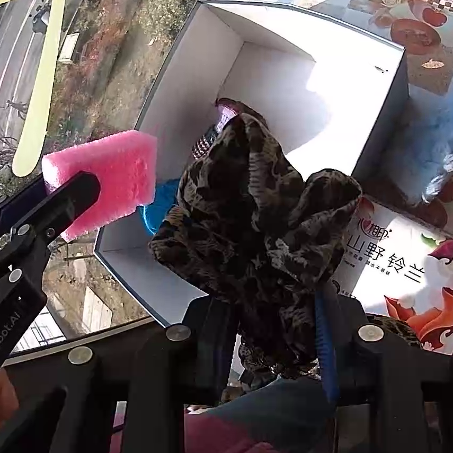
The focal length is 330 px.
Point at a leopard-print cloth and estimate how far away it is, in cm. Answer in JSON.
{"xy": [252, 234], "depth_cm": 10.6}
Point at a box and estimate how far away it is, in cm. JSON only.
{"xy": [326, 83], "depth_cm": 31.7}
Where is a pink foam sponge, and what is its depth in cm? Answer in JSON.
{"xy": [120, 160], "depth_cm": 17.1}
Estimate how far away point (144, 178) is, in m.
0.188
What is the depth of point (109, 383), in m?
0.061
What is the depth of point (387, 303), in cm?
22.3
